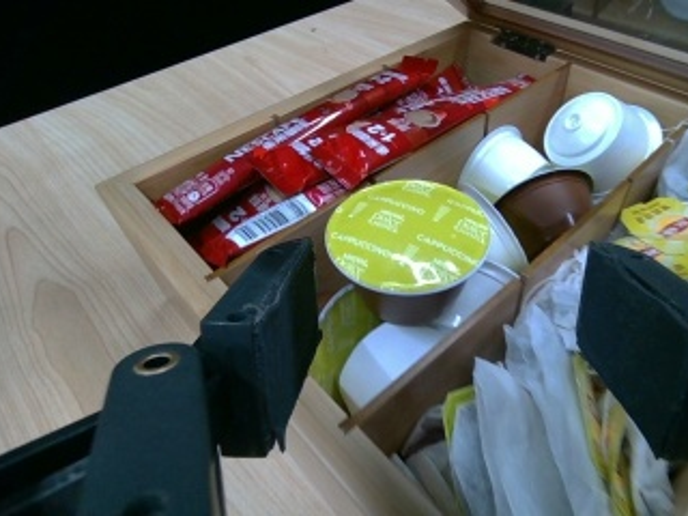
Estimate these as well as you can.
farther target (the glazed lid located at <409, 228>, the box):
The box
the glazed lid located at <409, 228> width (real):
5 centimetres
